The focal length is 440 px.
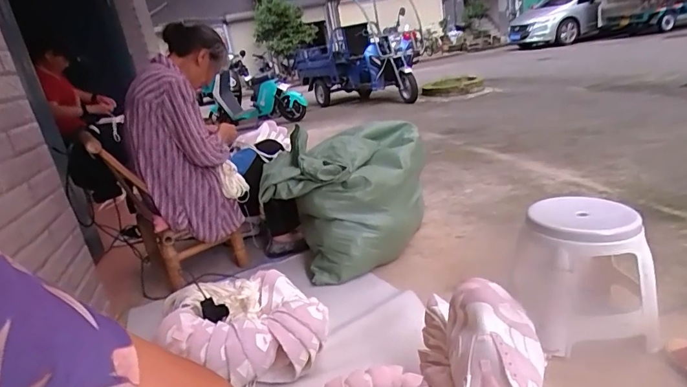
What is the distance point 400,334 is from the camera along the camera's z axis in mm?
1196

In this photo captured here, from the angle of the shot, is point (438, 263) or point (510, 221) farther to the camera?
point (510, 221)

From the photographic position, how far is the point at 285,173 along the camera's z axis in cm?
139.2

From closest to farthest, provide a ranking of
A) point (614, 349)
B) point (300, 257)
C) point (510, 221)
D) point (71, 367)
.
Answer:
point (71, 367) < point (614, 349) < point (300, 257) < point (510, 221)

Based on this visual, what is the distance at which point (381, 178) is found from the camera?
1434mm

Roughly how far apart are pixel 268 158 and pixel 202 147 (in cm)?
27.7

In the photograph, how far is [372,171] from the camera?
1459 millimetres

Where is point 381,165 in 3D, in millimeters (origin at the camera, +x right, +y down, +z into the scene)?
(132, -94, 1501)

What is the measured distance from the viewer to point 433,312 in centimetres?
91.7

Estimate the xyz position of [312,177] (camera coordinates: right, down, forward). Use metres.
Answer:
(-0.094, -0.049, 1.342)

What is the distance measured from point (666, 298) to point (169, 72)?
1.592 meters

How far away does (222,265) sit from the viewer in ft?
5.869

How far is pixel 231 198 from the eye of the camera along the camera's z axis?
154.9 centimetres

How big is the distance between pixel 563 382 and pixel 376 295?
0.583 meters

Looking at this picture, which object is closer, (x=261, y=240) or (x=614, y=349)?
(x=614, y=349)

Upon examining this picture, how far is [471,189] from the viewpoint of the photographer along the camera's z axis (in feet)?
7.543

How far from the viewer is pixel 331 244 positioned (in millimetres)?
1460

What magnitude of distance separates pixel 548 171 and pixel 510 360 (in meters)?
1.915

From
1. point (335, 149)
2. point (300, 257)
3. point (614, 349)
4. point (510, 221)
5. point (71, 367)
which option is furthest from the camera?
point (510, 221)

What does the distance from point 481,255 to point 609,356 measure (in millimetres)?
592

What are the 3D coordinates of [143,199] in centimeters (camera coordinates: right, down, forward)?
(-69.0, 1.9, 151.3)

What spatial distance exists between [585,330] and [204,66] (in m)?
1.408

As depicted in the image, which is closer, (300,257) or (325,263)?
(325,263)
